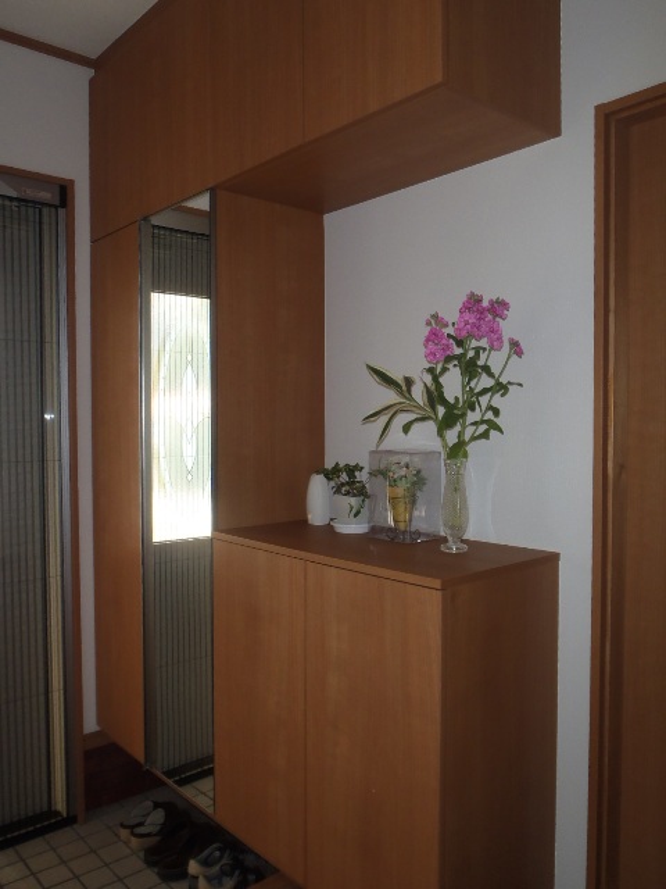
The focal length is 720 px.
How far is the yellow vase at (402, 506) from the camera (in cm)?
197.2
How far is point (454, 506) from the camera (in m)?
1.736
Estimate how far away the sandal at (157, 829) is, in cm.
253.5
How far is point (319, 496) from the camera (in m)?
2.189
